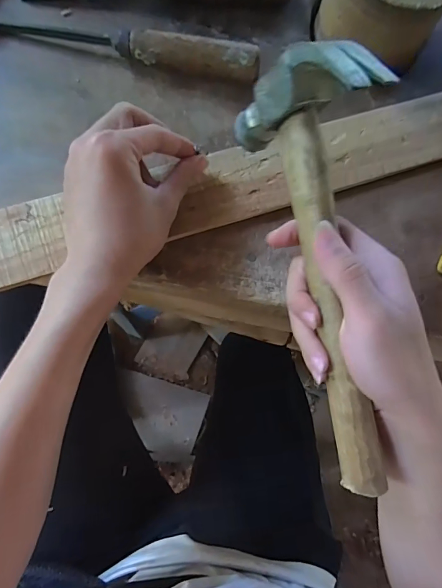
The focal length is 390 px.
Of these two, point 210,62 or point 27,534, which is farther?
point 210,62

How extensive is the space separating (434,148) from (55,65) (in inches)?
13.55

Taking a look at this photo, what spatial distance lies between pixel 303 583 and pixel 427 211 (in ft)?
1.34

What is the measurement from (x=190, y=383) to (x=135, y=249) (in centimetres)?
78.7

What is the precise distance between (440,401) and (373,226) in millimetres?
175

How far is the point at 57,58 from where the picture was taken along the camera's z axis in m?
0.37

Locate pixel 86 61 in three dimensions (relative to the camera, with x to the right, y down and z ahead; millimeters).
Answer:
(-116, -199, 373)

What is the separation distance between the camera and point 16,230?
1.060 ft

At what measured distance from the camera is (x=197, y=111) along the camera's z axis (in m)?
0.37

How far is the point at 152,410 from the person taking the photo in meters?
0.97

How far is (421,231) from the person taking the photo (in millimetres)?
362

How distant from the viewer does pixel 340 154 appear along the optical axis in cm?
36.4

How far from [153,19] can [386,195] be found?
0.26 m

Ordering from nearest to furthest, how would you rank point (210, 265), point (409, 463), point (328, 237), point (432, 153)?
point (328, 237), point (409, 463), point (210, 265), point (432, 153)

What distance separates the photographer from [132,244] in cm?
28.3

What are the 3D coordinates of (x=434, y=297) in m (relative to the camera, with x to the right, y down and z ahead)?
(0.189, 0.005, 0.346)

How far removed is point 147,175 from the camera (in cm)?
32.8

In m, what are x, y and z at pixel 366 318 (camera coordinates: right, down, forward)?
(0.082, 0.015, 0.219)

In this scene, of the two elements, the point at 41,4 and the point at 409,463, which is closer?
the point at 409,463

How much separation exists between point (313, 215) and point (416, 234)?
16.8 centimetres

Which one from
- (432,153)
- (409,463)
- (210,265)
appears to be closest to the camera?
(409,463)

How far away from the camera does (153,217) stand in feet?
0.96

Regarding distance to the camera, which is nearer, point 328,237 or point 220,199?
point 328,237
